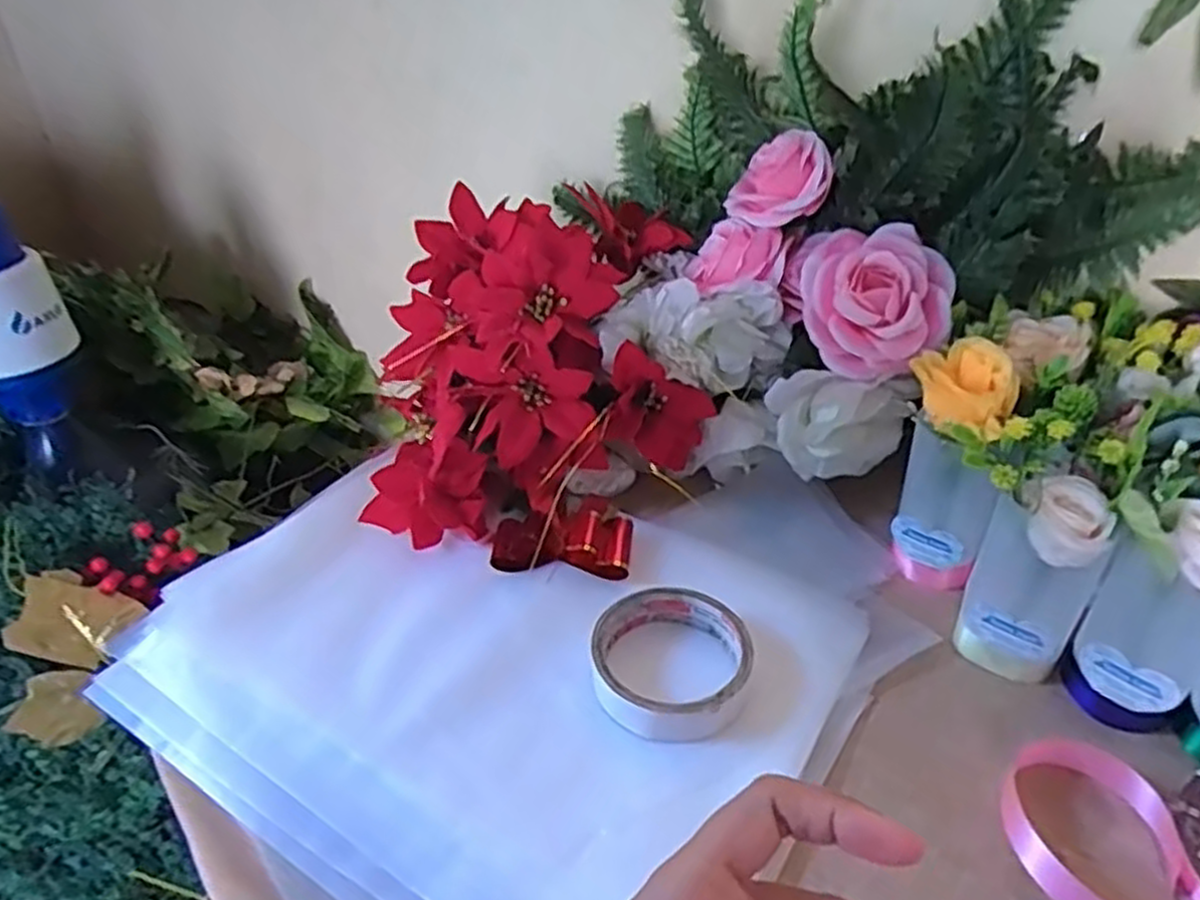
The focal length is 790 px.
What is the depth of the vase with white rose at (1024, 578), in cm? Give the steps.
Opposite edges: (1074, 474), (998, 676)
Real span ≈ 11.5 cm
Span in pixels = sqrt((1074 - 998)^2 + (676 - 474)^2) = 216 px
Distance = focal length * real span / span in pixels = 790 * 11.5 / 216 = 42.1 cm
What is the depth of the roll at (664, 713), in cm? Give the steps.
Opposite edges: (590, 660), (754, 660)
Real span ≈ 9.0 cm
Span in pixels = 754 - 590 = 164 px
Distance = focal length * real span / span in pixels = 790 * 9.0 / 164 = 43.4 cm
